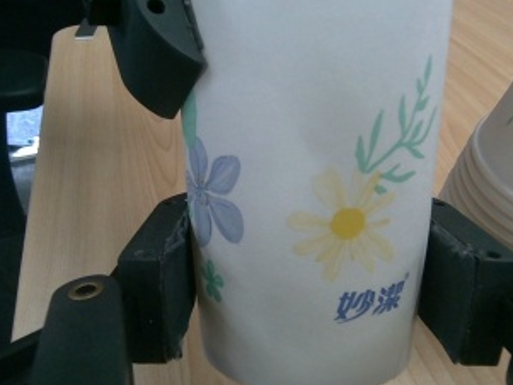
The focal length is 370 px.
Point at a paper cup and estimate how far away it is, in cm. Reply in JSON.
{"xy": [311, 111], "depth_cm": 5.9}
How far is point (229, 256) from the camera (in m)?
0.07
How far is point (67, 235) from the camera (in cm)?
24.1
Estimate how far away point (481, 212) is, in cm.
14.4
